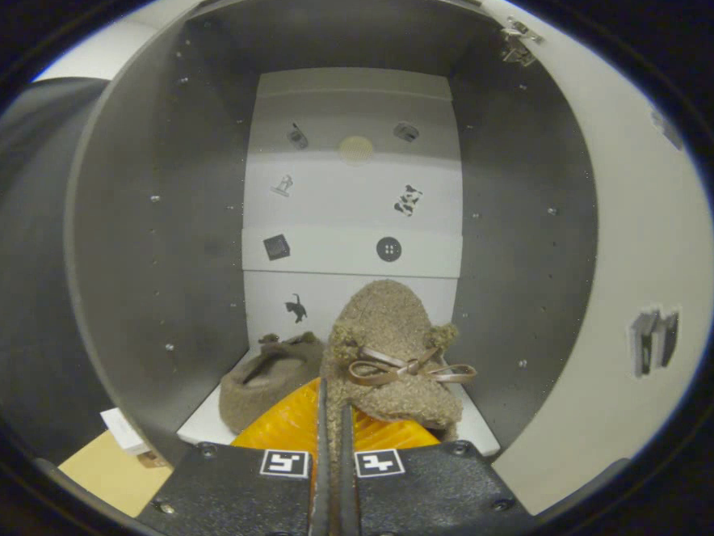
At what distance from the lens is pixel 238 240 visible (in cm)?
37.8

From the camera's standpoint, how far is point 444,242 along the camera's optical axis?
401 millimetres

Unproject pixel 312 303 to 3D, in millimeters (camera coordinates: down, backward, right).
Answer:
(64, -409, -69)

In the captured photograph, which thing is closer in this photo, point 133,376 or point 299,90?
point 133,376

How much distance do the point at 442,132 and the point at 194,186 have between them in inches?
15.43

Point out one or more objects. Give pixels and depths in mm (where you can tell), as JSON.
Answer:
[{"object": "hinge", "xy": [514, 44]}, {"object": "white back panel", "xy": [353, 201], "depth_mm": 394}, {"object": "white bottom shelf", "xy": [207, 424], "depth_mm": 214}, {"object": "shoe cabinet", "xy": [128, 226], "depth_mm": 154}, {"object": "brown ribbon bow", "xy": [405, 369]}, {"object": "small dark fitting", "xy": [654, 339]}]

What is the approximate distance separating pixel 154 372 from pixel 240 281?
0.756ft

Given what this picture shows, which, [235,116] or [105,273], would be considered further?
[235,116]

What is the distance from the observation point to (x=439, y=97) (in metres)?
0.375

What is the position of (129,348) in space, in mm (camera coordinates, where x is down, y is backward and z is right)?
(74, -149, -187)

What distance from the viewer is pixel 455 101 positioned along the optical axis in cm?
36.2

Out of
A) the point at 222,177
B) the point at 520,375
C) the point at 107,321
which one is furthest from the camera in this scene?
the point at 222,177

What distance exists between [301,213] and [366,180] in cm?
11.5

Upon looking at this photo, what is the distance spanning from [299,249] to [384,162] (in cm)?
20.8

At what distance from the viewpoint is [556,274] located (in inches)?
7.09

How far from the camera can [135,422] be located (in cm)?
12.9

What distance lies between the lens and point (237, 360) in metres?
0.369

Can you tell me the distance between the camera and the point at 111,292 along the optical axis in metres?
0.136
